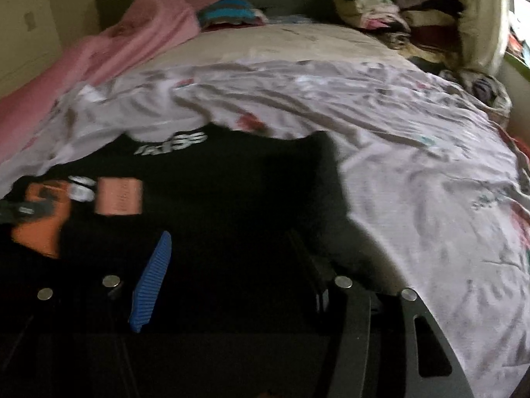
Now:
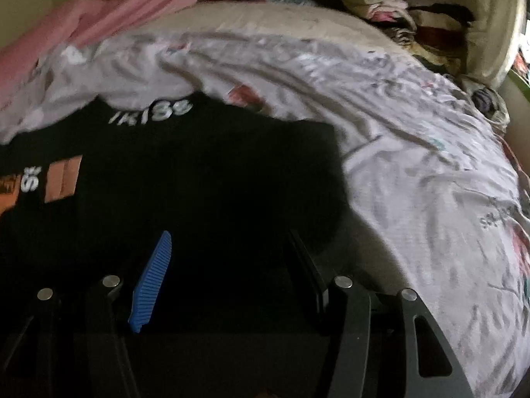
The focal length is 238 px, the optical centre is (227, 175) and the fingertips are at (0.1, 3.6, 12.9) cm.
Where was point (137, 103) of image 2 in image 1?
[158, 136]
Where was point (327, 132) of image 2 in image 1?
[322, 146]
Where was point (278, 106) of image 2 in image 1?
[279, 128]
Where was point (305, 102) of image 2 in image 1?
[302, 122]
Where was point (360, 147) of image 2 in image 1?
[351, 155]
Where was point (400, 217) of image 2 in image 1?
[388, 210]
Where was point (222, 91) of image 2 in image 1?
[230, 120]
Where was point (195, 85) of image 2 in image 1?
[206, 116]
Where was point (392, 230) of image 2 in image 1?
[381, 221]
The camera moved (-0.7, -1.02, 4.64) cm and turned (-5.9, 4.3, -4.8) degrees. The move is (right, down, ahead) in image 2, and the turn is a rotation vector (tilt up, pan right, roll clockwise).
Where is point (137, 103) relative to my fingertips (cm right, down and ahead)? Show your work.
In image 1: (158, 136)
Lens distortion: small
Corrected for the turn = (158, 136) rotated by (5.9, -4.3, 4.8) degrees = (141, 102)
Disparity in x = 141 - 137 = 4 px, too small to triangulate
Depth ≈ 27.3 cm
Right of the camera ≈ -11.2 cm
Down from the camera ≈ -9.0 cm
From the fingertips = (right, down, depth) - fingertips = (-11.2, -9.0, 27.3) - (0.1, 3.6, 12.9) = (-11.3, -12.6, 14.4) cm
If I closed now, would that point be between the fingertips? no
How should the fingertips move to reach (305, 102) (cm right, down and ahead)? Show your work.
In image 1: (302, 122)
Lens distortion: too large to triangulate
Depth ≈ 28.0 cm
Right of the camera ≈ 9.9 cm
Down from the camera ≈ -9.2 cm
From the fingertips = (right, down, depth) - fingertips = (9.9, -9.2, 28.0) - (0.1, 3.6, 12.9) = (9.8, -12.8, 15.1) cm
If I closed now, would that point be between the fingertips? no
